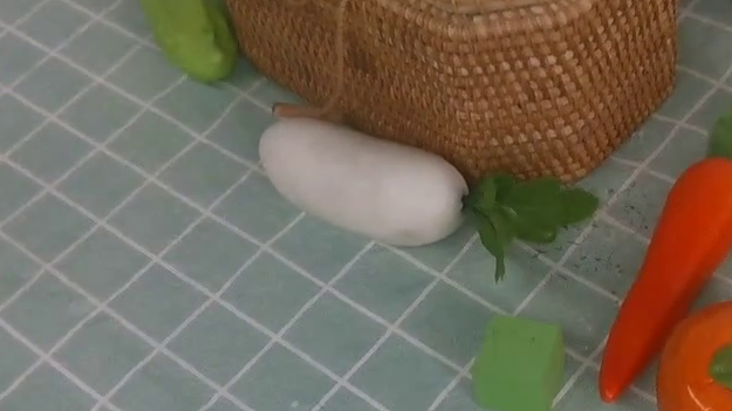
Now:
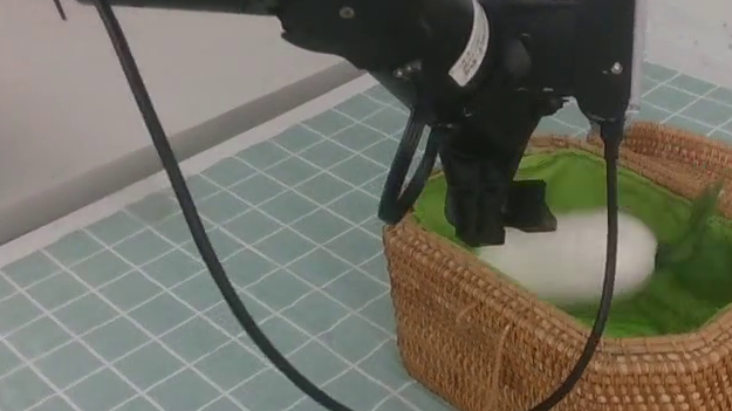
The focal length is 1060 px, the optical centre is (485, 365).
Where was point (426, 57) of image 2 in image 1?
moved
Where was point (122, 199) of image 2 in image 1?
out of view
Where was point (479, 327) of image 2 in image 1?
[315, 1]
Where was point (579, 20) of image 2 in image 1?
moved
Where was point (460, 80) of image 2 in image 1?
moved
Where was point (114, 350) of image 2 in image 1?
out of view
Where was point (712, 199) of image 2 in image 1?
out of view
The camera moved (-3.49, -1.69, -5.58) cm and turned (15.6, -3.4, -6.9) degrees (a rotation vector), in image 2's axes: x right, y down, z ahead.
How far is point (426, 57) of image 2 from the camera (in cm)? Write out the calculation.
Match in image 1: it moved, so can't triangulate
Depth ≈ 45.8 cm
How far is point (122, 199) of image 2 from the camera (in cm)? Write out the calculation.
Match in image 1: out of view, so can't triangulate
Depth ≈ 99.0 cm
